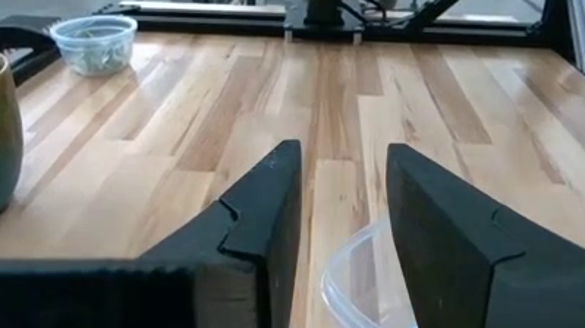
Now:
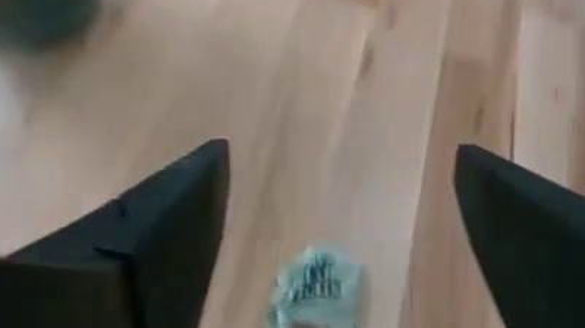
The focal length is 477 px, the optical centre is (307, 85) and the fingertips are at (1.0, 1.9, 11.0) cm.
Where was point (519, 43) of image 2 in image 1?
[315, 175]
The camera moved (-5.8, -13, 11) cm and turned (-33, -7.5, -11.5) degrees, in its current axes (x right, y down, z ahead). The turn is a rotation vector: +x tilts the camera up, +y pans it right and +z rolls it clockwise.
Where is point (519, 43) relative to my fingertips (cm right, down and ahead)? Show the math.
Match in image 1: (315, 175)
Lens distortion: small
Without the rotation = (315, 175) rotated by (33, 7.5, 11.5) degrees = (392, -103)
Disparity in y = -103 − 43 = -146 px
Pixels from centre = -103 − 85 = -188 px
Depth = (focal length × move down − pixels from centre × move ahead) ÷ disparity = (477 × (-13) − (-188) × 11) ÷ (-146) = (-6201 − (-2068)) ÷ (-146) = -4133 ÷ (-146) = 28.3 cm
Right of the camera = (x − centre x) × depth ÷ focal length = (519 − 307) × 28.3 ÷ 477 = 12.6 cm
Down from the camera = (y − centre y) × depth ÷ focal length = (43 − 85) × 28.3 ÷ 477 = -2.5 cm
From the fingertips = (right, down, depth) − fingertips = (12.6, -2.5, 28.3) − (1.0, 1.9, 11.0) = (11.6, -4.4, 17.3) cm
Between the fingers? no
